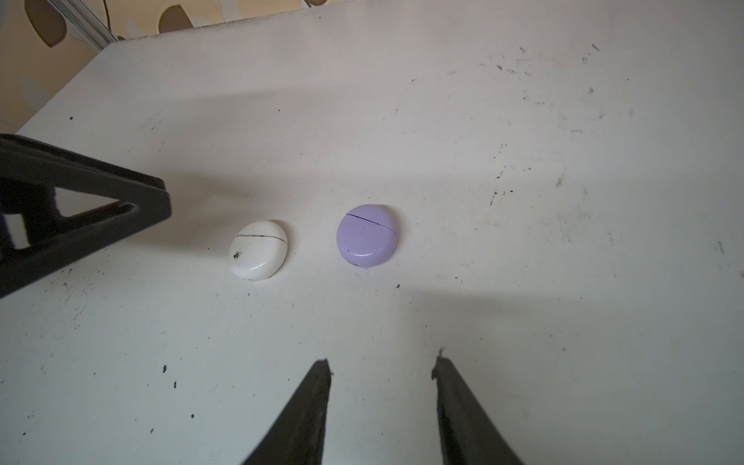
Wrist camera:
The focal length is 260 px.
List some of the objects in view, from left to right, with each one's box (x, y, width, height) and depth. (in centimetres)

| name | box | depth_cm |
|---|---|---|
| white oval object | [229, 220, 59, 61] | 21.4 |
| purple oval object | [336, 205, 62, 63] | 20.0 |

